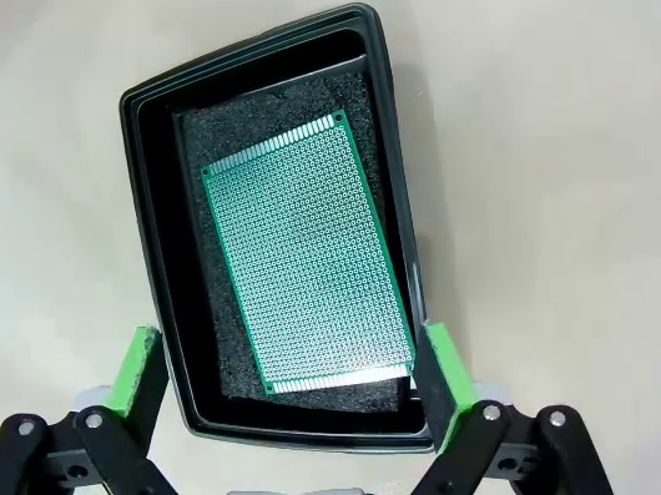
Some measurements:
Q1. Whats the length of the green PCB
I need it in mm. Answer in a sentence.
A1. The estimated length of the green PCB is 122 mm.

